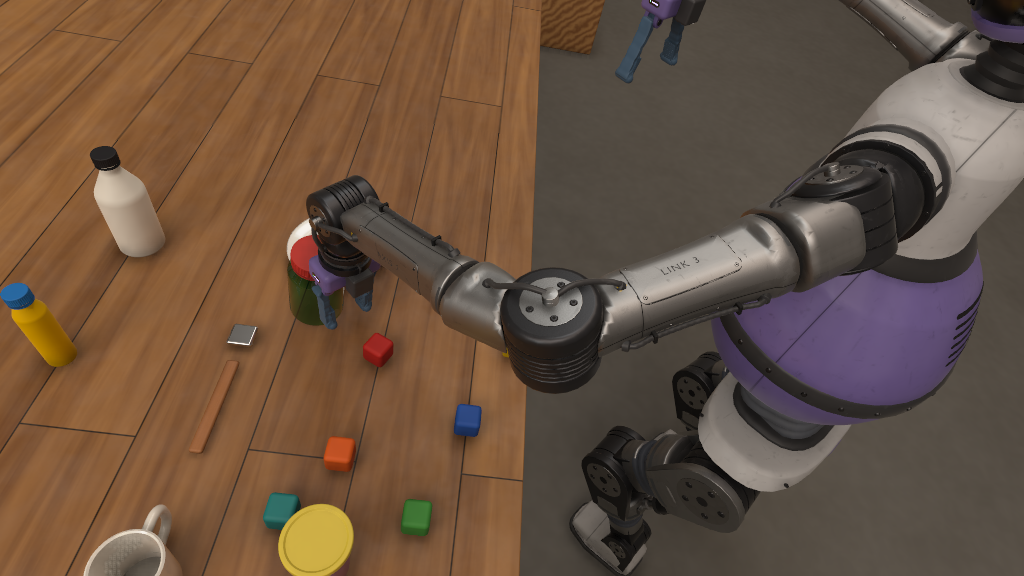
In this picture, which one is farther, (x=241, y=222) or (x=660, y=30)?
(x=660, y=30)

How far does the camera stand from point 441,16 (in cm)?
160.0

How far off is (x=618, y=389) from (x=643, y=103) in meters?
1.701

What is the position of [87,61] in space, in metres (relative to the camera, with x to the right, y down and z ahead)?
(-0.881, -0.470, 1.233)

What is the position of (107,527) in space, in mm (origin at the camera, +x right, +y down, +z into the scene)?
(-470, 278, 690)

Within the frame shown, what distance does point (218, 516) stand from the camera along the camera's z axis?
0.717m

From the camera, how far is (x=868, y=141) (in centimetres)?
64.5

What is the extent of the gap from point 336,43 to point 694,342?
4.709ft

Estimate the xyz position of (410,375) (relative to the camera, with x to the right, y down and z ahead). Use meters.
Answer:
(-0.151, 0.130, 0.883)

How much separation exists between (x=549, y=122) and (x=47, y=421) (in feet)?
7.609

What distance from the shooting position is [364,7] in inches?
61.59

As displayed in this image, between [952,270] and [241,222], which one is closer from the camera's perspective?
[952,270]

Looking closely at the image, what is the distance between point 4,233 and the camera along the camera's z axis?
36.52 inches

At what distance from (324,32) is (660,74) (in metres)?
2.211

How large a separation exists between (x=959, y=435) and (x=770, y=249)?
1.932m

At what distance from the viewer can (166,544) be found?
68.9 cm

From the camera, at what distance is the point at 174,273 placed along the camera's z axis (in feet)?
3.055

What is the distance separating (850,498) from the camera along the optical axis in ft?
5.736

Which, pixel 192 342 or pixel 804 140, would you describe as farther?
pixel 804 140

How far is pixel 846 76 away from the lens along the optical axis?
11.639ft

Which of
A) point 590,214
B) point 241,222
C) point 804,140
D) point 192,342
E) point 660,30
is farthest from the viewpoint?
point 660,30

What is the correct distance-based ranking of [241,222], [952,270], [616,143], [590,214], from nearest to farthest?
1. [952,270]
2. [241,222]
3. [590,214]
4. [616,143]

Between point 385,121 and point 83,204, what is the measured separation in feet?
1.856
